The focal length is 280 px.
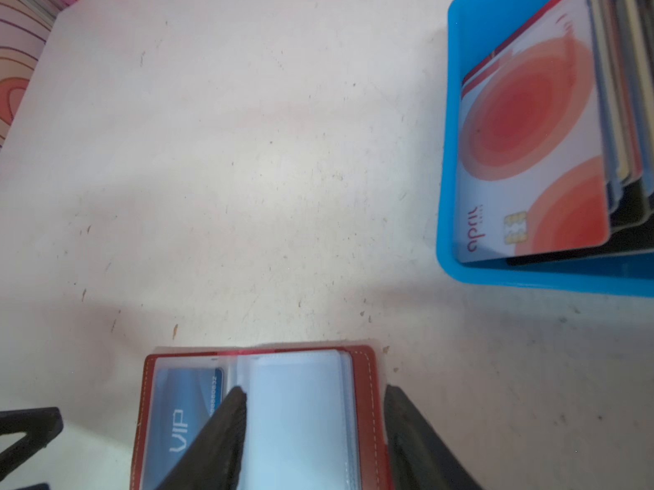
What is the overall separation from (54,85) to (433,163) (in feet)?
1.837

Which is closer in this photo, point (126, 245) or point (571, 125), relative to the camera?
point (571, 125)

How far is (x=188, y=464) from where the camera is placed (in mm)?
61

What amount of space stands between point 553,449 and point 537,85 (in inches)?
5.24

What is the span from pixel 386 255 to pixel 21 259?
1.319 ft

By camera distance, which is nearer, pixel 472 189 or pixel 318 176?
pixel 472 189

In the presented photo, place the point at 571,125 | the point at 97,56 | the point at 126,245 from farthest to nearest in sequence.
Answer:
the point at 97,56, the point at 126,245, the point at 571,125

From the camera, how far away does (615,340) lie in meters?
0.116

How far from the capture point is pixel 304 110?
0.671ft

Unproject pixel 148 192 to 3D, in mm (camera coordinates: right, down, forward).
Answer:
(-163, -45, 244)

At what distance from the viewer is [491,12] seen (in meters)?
0.133

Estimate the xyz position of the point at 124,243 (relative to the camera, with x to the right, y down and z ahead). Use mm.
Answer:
(-180, -2, 237)

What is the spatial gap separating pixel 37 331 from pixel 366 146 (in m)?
0.337

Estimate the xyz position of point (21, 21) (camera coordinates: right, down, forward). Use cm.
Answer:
(-55.0, -37.8, 46.5)

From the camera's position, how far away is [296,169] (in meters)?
0.192

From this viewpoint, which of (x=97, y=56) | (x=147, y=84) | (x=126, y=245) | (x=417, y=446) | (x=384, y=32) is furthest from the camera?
(x=97, y=56)

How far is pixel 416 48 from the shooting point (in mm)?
185

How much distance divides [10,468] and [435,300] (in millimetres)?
243

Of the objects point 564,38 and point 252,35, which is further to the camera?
point 252,35

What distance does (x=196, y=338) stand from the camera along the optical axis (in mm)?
184

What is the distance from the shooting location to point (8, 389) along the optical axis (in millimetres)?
241

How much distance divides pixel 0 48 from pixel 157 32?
1.254 ft

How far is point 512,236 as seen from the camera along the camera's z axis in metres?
0.112
